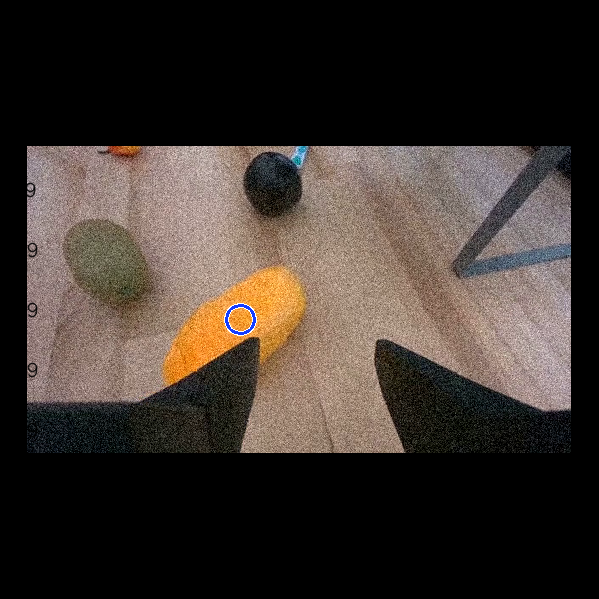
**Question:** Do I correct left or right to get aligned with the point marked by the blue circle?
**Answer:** left

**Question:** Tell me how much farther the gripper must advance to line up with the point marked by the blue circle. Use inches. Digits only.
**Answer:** 2.3

